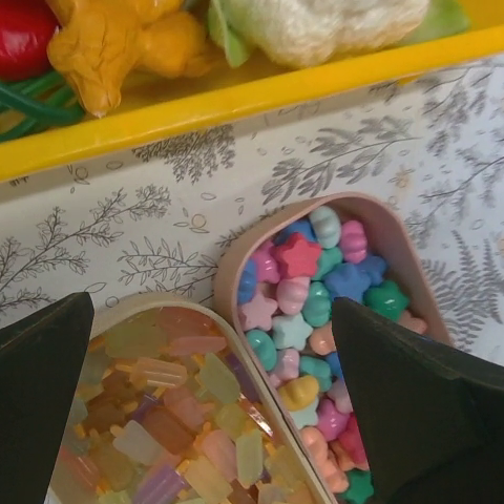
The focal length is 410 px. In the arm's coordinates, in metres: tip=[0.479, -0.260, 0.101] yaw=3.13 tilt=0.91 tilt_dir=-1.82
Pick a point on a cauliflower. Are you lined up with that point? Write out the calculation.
Cauliflower: at (300, 34)
Spot straight below the gripper: (185, 294)
Offset right in the picture ~ 0.042 m
Offset up in the picture ~ 0.110 m
Picture right, in the arm's axes = (cos(yaw), sin(yaw)) = (cos(3.13), sin(3.13)) = (-1.000, 0.012)
Picture up, in the arm's axes = (-sin(yaw), cos(yaw)) = (-0.012, -1.000)
Move = offset right * picture right + offset up * picture up = 0.042 * (-1.000, 0.012) + 0.110 * (-0.012, -1.000) = (-0.043, -0.109) m
Target = tip + move = (0.479, -0.260) + (-0.043, -0.109) = (0.436, -0.369) m
Length of the move = sqrt((-0.043)**2 + (-0.109)**2) = 0.117 m
Lined up (within 0.02 m)? 0.117 >= 0.02, so no
